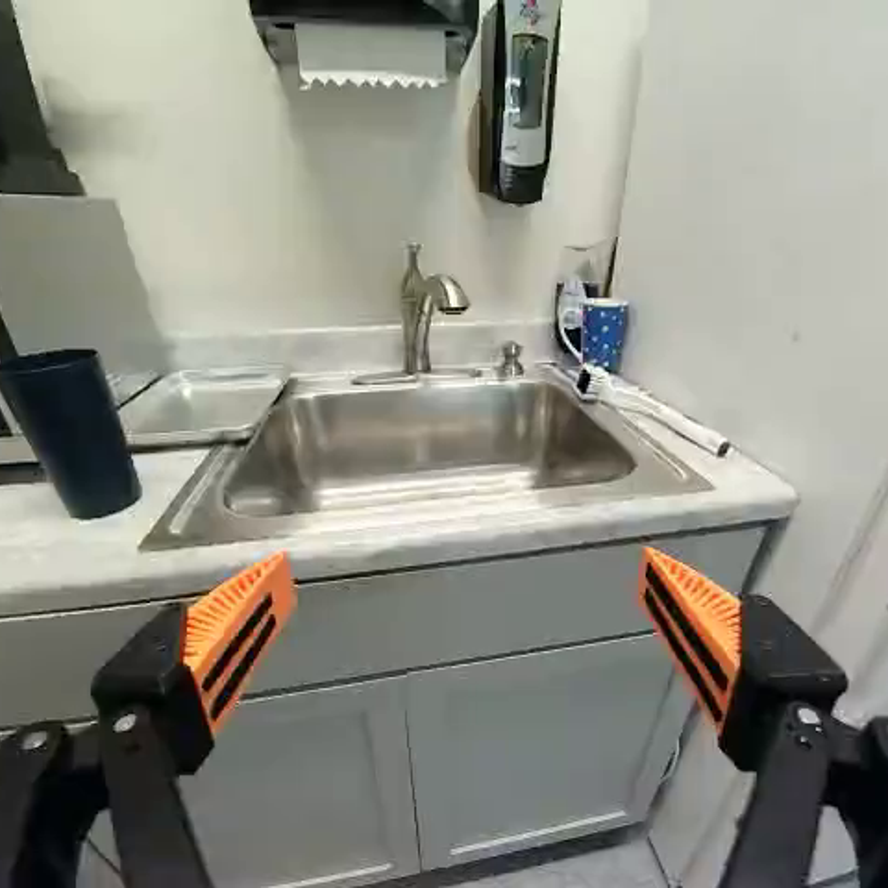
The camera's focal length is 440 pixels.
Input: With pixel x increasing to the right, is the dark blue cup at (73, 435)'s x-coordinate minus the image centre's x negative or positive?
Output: negative
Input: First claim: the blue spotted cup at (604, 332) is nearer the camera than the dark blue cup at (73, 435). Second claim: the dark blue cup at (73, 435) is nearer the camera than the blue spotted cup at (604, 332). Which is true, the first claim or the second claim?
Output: the second claim
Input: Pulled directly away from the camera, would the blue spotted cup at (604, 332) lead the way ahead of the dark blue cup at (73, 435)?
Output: yes
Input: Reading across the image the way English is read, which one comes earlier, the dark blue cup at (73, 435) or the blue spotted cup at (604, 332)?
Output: the dark blue cup
